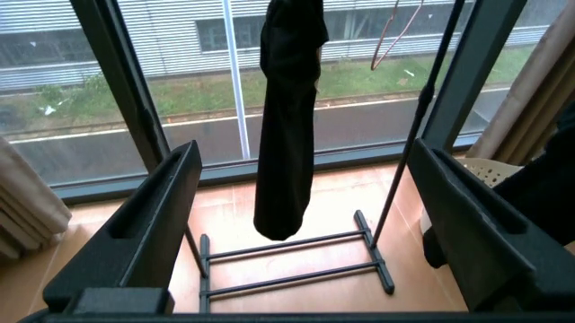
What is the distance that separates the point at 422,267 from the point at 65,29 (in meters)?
1.640

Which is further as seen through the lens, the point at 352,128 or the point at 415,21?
the point at 352,128

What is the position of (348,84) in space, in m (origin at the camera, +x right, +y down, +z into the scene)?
(0.302, -0.354, 1.379)

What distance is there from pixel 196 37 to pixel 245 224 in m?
0.818

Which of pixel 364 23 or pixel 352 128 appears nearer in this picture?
pixel 364 23

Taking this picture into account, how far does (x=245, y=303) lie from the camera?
1127 millimetres

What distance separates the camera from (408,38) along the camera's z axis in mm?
1286

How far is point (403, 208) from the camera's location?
145.1 cm

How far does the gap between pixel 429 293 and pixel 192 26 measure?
1400mm

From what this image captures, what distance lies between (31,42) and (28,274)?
0.980 m

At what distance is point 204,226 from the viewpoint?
1.333 m

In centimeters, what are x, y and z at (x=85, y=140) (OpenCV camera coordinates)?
(-89.8, -8.9, 132.6)

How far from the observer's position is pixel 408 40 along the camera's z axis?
1295mm

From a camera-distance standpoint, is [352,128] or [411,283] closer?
[411,283]

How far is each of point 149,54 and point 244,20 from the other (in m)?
0.397

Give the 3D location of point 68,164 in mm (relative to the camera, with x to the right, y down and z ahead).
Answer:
(-1027, 23, 1395)

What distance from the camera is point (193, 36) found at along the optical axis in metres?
1.134

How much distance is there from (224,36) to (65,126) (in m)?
0.798

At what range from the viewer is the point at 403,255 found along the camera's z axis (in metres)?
1.276

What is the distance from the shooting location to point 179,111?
1.337 metres

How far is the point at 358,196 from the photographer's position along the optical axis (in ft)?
4.882
